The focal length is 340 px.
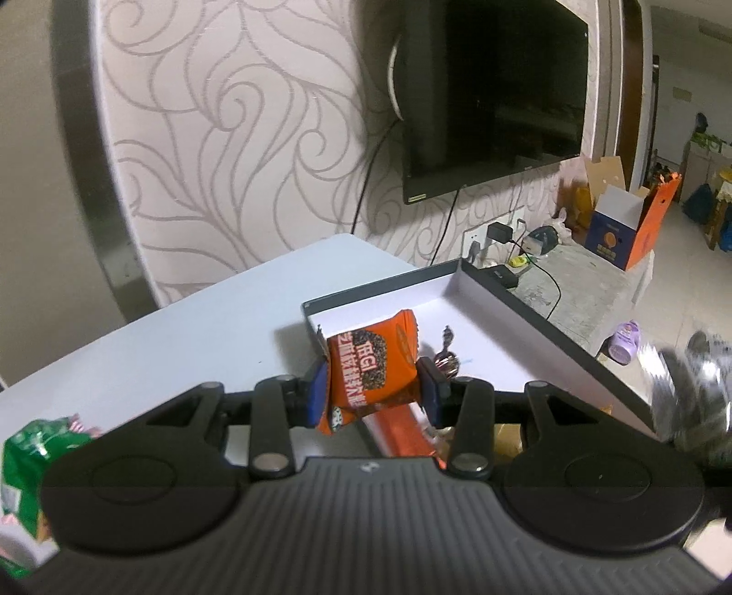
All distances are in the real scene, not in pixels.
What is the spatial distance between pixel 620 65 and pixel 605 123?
0.391 metres

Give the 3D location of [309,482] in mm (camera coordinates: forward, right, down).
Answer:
(53, -11, 36)

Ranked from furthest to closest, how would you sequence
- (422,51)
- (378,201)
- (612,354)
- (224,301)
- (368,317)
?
(612,354) → (378,201) → (422,51) → (224,301) → (368,317)

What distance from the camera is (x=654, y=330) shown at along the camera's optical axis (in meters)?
1.364

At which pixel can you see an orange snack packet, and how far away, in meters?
(372, 366), 0.138 meters

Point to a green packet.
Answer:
[32, 453]

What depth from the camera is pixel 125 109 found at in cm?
31.4

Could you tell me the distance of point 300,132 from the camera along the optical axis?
0.499m

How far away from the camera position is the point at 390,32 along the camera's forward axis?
1.633 feet

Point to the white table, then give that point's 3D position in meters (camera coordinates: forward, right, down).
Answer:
(183, 330), at (0.320, -0.199, 0.051)

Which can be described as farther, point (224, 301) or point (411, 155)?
point (411, 155)

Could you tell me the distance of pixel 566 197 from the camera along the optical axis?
1272 millimetres

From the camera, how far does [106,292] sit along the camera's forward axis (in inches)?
13.94

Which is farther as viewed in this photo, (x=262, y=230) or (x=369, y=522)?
(x=262, y=230)

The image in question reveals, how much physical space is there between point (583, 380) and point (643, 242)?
121.3cm

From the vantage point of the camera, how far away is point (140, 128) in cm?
34.2

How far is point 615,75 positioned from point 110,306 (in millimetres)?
2007

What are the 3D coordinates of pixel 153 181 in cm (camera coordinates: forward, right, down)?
(38.8, -30.2, -14.1)

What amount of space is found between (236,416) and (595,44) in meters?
1.815

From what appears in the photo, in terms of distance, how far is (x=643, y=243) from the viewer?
1012mm
